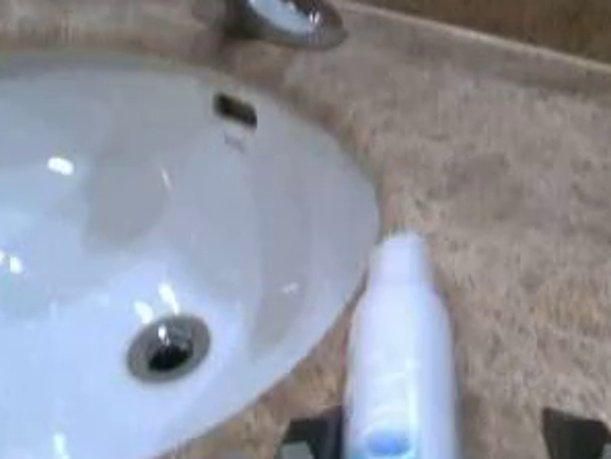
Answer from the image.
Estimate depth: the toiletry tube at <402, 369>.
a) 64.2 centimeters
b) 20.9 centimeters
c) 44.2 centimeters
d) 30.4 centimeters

b) 20.9 centimeters

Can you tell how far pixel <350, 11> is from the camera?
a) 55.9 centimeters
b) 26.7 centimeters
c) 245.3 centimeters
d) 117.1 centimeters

a) 55.9 centimeters

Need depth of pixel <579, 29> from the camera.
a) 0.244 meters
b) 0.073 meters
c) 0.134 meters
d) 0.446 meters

d) 0.446 meters

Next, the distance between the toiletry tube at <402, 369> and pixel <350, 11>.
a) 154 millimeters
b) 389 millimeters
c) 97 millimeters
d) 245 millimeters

b) 389 millimeters

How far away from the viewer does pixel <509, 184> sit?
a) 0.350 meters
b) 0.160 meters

a) 0.350 meters

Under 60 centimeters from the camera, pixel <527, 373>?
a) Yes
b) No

a) Yes

